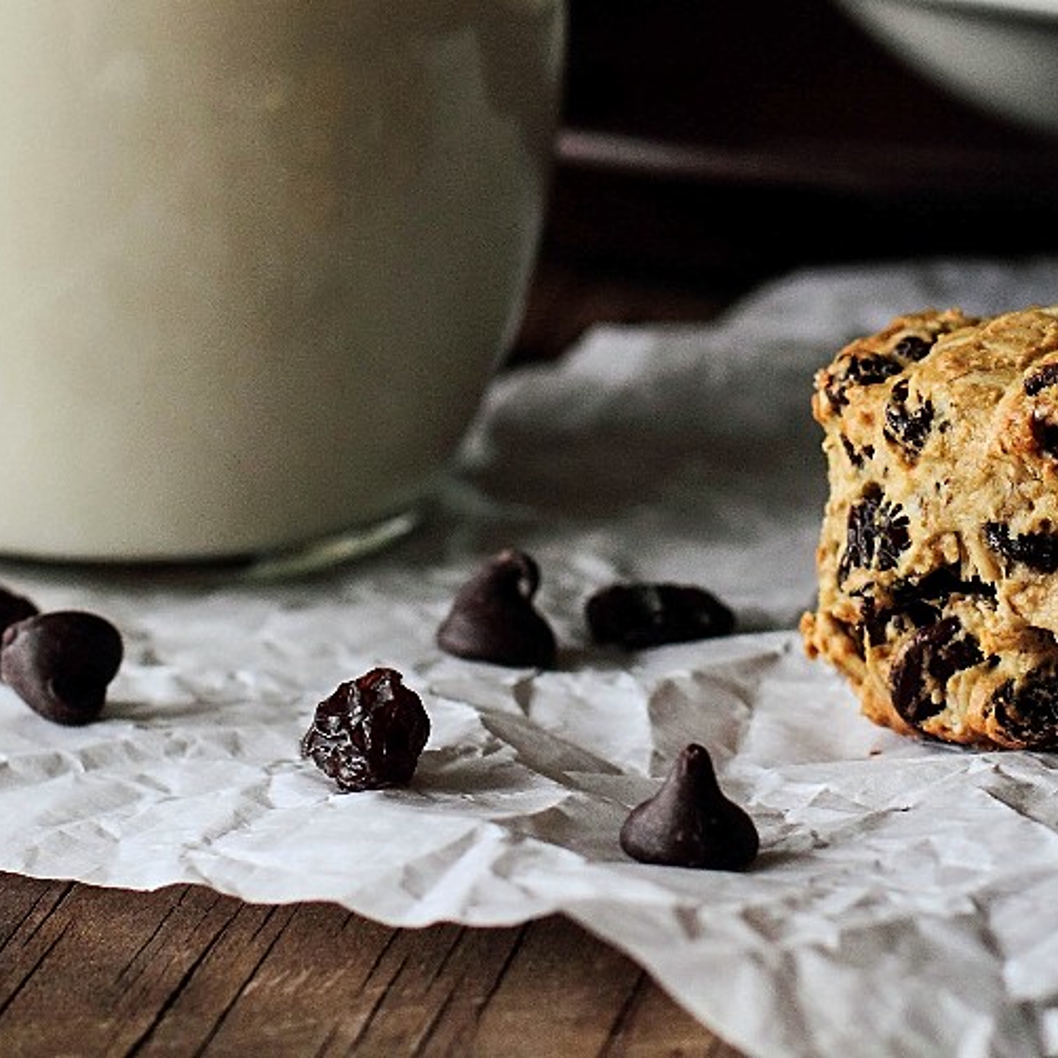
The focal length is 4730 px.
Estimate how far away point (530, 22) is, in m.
0.48
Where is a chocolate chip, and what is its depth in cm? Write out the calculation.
Pixel: (656, 614)
Endpoints: (586, 614), (732, 614)
Apparent span = 732 - 586 = 146 px
Physical span: about 1.4 cm
Distance from the camera = focal length * physical span / apparent span = 4730 * 1.4 / 146 = 45.4 cm
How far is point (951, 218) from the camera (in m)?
0.54
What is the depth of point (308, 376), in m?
0.46
